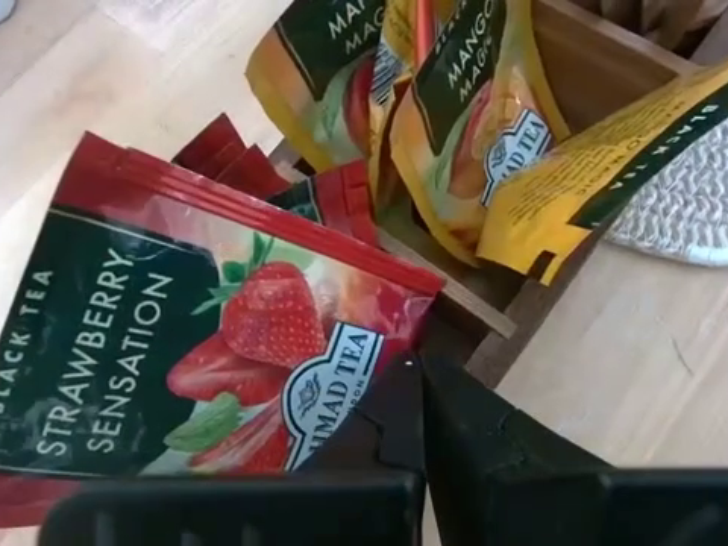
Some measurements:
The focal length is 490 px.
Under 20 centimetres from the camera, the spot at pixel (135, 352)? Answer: Yep.
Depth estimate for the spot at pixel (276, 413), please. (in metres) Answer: The spot at pixel (276, 413) sits about 0.103 metres away.
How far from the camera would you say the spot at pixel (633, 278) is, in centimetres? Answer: Roughly 15.7 centimetres.
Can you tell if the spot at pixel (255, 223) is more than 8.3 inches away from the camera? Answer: Nope.
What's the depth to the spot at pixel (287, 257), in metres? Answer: It's 0.098 metres away.
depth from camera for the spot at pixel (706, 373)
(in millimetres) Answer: Depth: 147 millimetres.
